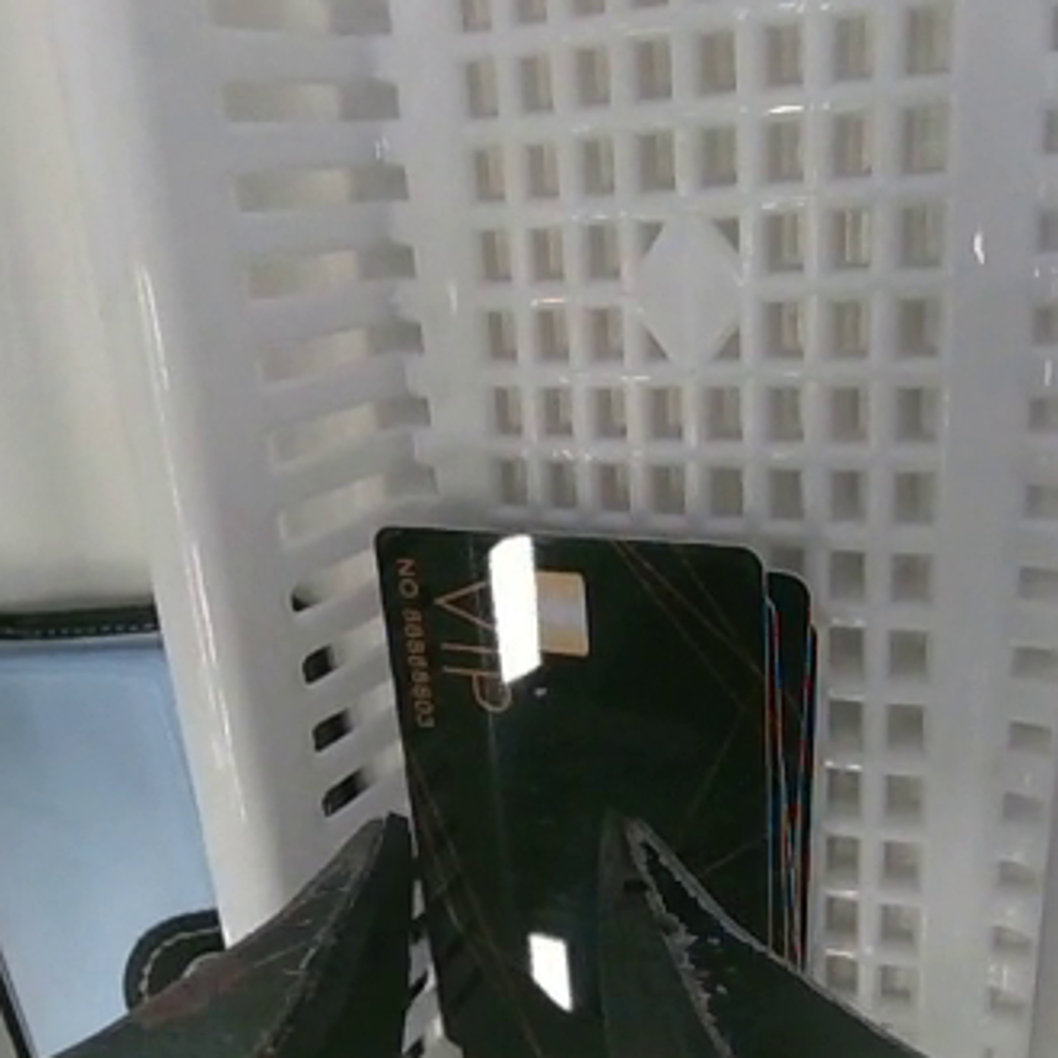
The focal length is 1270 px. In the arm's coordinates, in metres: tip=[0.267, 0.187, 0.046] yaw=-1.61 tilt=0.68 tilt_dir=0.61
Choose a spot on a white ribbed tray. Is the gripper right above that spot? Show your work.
White ribbed tray: pixel (233, 374)
Spot straight below the gripper: (584, 771)
Gap right in the picture ≈ -0.042 m
Gap up in the picture ≈ 0.051 m
Picture right, in the arm's axes = (cos(yaw), sin(yaw)) = (cos(-1.61), sin(-1.61)) = (-0.039, -0.999)
Picture up, in the arm's axes = (-sin(yaw), cos(yaw)) = (0.999, -0.039)
Move = gap right × picture right + gap up × picture up = -0.042 × (-0.039, -0.999) + 0.051 × (0.999, -0.039) = (0.053, 0.040) m
New position = tip + move = (0.267, 0.187) + (0.053, 0.040) = (0.320, 0.227) m
Distance to move = √(0.053² + 0.040²) = 0.066 m
Lined up (within 0.02 m)? 0.066 ≥ 0.02, so no
